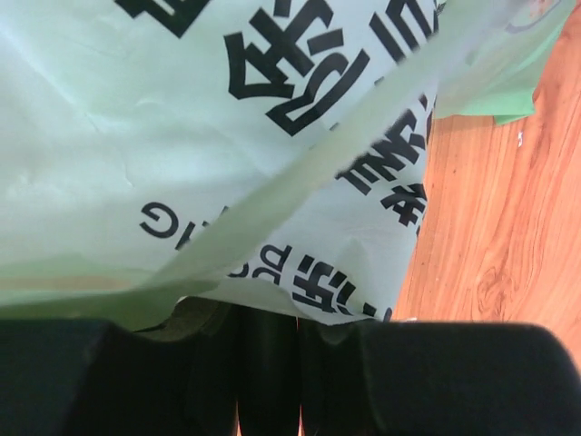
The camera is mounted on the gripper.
**Compared with the surface at (426, 402), is the surface at (487, 216) farther from the camera? Yes or no?**
yes

**Judge whether the surface at (560, 69) lies more than 30 centimetres away from the camera. Yes or no?**
no

**Camera distance of the surface at (497, 219)?**
23.5 centimetres

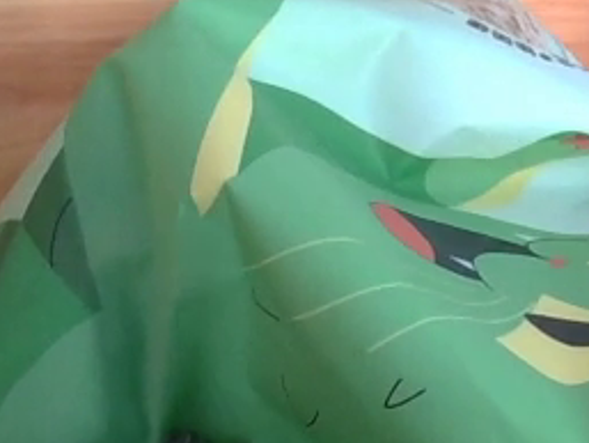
**Compared with the surface at (147, 102), is the surface at (315, 301) farther from the camera? Yes or no?**
no

**Judge whether the surface at (578, 131) lies more than 8 centimetres away from the camera. Yes or no?**
yes

**Camera distance of the surface at (333, 423)?**
12.3 centimetres

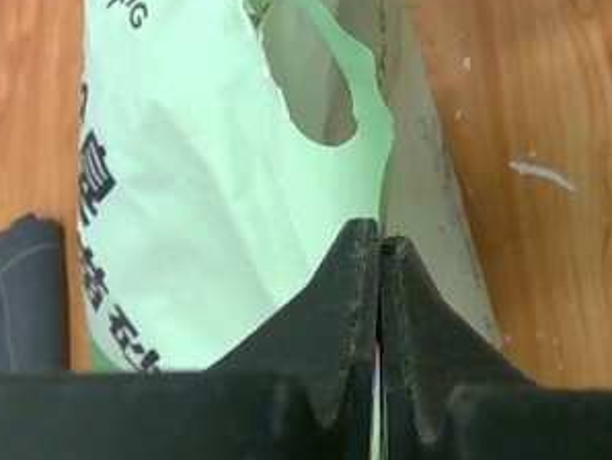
**Compared with the surface at (124, 11), is the surface at (502, 292) farther from the camera? Yes or no?**
yes

**Judge whether the surface at (473, 23) lies more than 30 centimetres away from the camera. Yes or no?**
yes

**Camera distance of the surface at (574, 87)?**
34.5 centimetres

